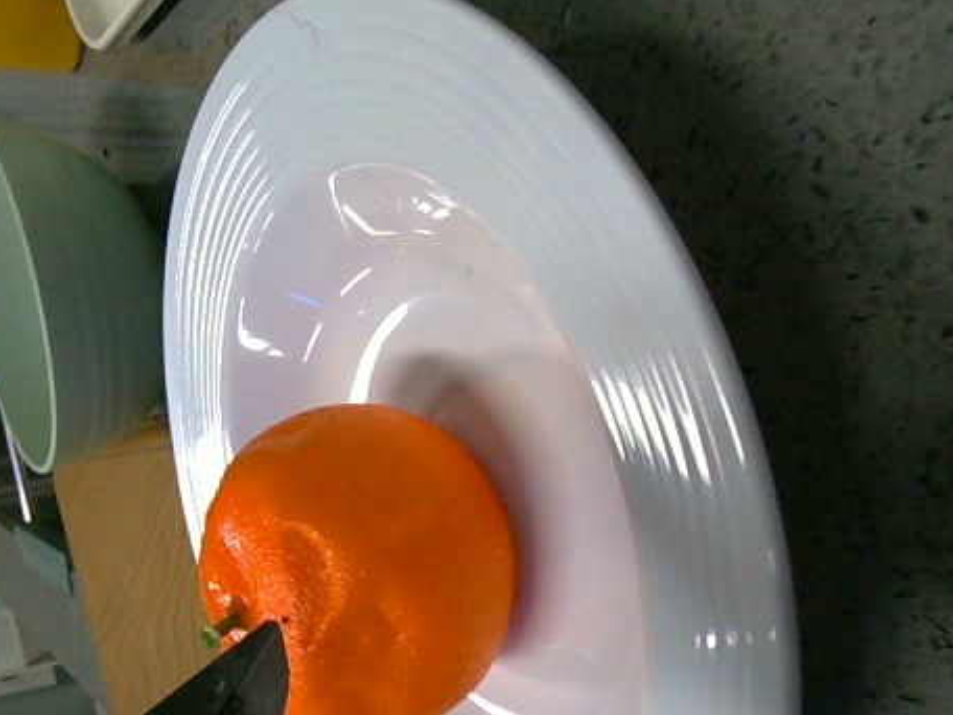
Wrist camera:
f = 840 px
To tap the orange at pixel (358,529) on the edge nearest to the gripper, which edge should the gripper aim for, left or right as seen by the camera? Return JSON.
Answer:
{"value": "right"}
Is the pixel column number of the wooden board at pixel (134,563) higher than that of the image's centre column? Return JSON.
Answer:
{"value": "no"}
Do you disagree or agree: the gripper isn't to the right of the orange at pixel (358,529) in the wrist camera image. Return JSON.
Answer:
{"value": "disagree"}
